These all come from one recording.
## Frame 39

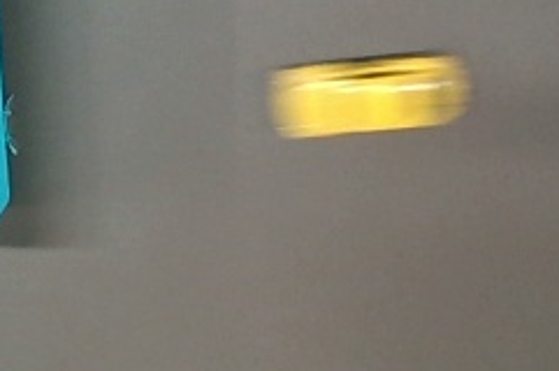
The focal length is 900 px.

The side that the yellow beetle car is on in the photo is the right.
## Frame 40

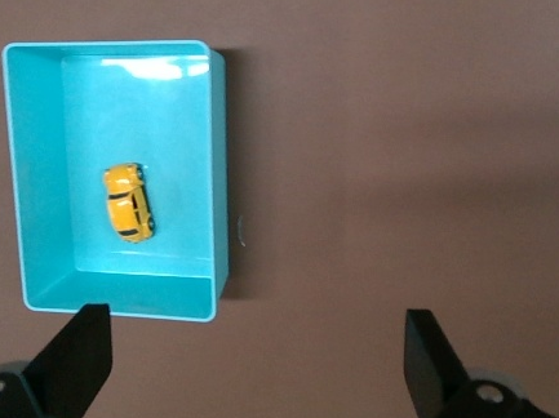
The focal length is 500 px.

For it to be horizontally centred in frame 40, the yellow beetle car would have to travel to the right.
